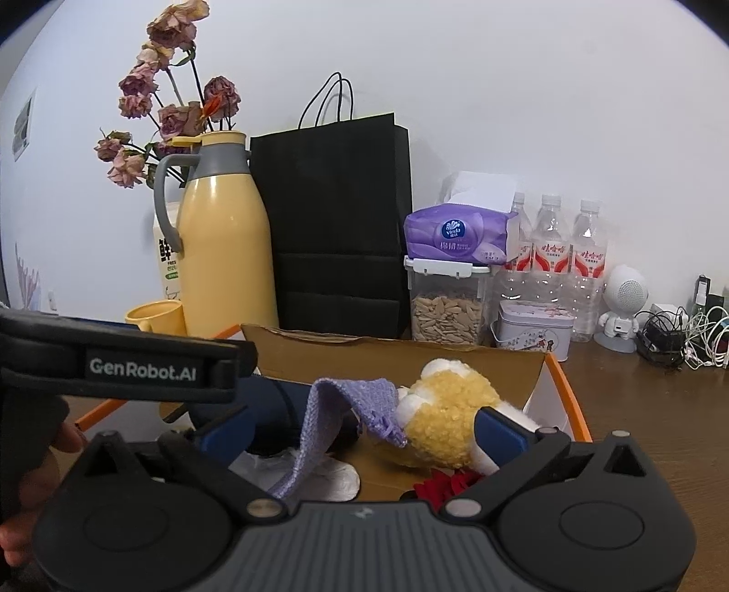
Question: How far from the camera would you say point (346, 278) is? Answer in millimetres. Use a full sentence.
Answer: The depth of point (346, 278) is 490 millimetres.

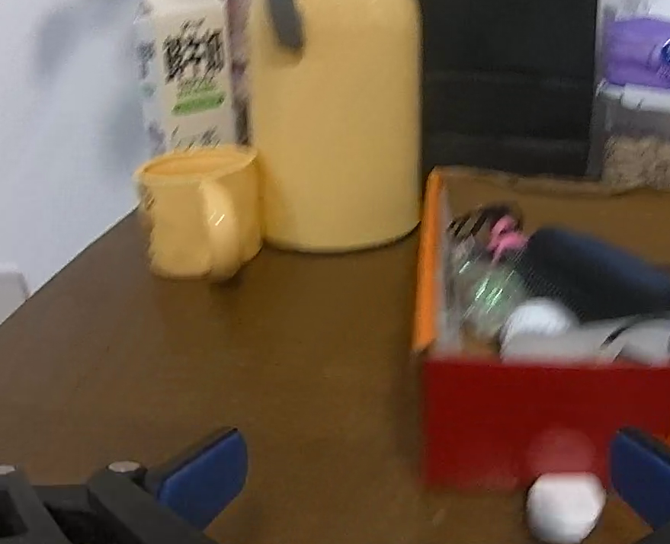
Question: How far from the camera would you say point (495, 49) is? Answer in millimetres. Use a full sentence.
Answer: The depth of point (495, 49) is 493 millimetres.

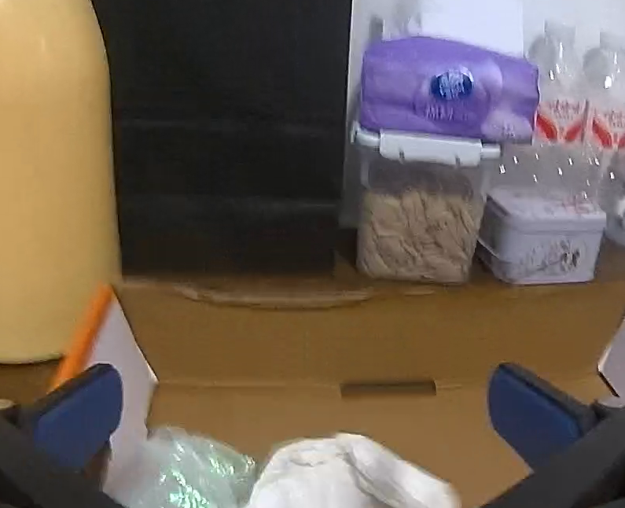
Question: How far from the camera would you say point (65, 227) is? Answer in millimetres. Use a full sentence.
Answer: The depth of point (65, 227) is 335 millimetres.

